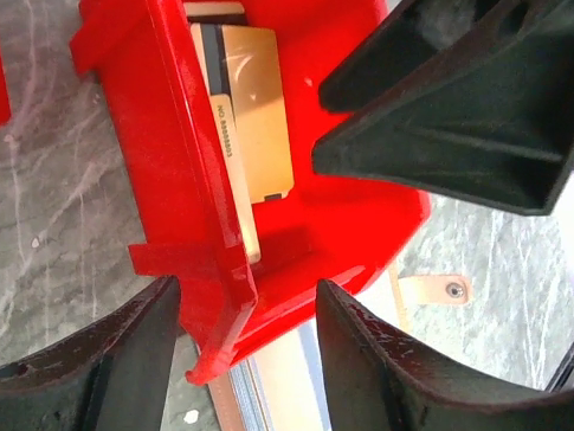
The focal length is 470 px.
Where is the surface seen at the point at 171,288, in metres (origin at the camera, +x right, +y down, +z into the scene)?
(-0.033, 0.020, 0.128)

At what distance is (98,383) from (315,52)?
0.20m

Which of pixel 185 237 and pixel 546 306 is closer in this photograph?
pixel 185 237

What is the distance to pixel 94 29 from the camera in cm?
17.6

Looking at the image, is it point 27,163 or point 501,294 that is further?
point 501,294

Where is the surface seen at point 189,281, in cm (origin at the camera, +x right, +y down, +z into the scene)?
(-3.7, 2.5, 17.4)

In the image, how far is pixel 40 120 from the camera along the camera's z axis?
18.4 centimetres

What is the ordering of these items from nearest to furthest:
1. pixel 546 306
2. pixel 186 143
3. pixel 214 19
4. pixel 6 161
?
pixel 186 143
pixel 6 161
pixel 214 19
pixel 546 306

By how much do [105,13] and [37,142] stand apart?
0.193 feet

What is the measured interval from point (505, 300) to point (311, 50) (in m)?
0.33

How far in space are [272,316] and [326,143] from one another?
0.279 ft

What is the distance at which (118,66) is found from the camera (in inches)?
7.17

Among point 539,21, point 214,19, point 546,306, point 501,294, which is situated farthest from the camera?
point 546,306

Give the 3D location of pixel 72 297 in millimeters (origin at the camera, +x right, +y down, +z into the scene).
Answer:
(-90, 34, 186)

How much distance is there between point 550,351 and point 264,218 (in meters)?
0.41

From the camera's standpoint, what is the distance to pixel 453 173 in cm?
16.5

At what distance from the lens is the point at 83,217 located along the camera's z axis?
0.631 ft

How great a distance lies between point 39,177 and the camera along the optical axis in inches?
7.16

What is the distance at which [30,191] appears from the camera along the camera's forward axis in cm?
17.9

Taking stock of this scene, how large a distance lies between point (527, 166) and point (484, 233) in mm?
291

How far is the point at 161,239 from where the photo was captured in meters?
0.20

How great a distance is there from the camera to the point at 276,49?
24.8 cm

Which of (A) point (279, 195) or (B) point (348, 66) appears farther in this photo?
(A) point (279, 195)
